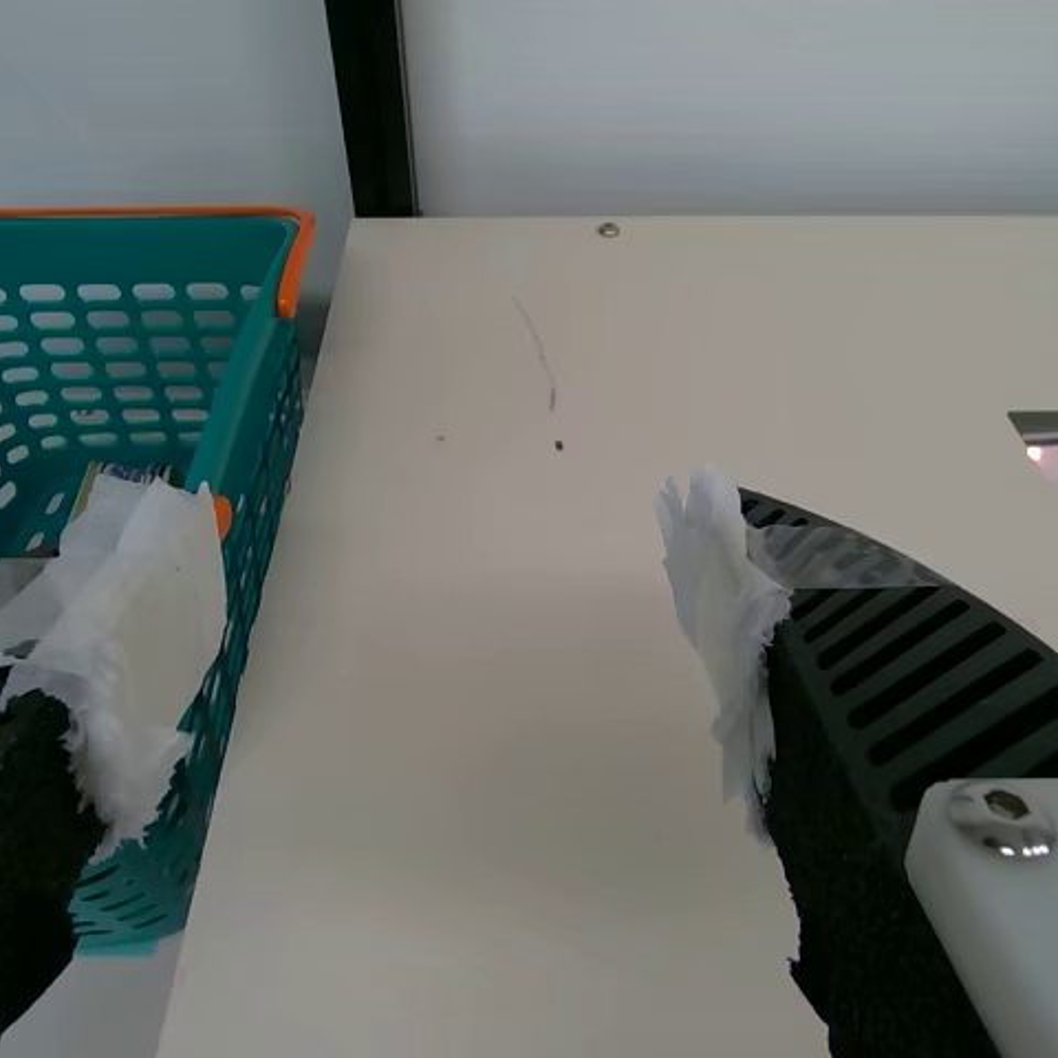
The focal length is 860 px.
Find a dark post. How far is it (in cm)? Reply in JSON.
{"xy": [373, 113], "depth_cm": 53.8}
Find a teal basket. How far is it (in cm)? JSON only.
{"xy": [263, 452], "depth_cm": 37.7}
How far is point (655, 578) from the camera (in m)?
0.377
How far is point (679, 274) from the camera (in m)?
0.531
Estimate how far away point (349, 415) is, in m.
0.446
